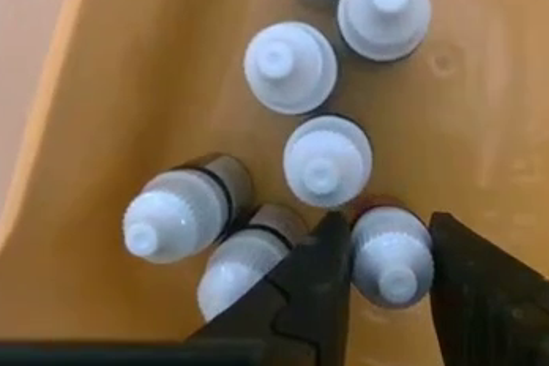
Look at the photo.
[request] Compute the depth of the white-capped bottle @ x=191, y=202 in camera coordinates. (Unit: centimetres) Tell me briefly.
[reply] I'd say 9.9 cm.
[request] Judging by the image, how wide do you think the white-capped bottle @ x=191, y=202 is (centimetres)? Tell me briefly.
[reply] 1.7 cm wide.
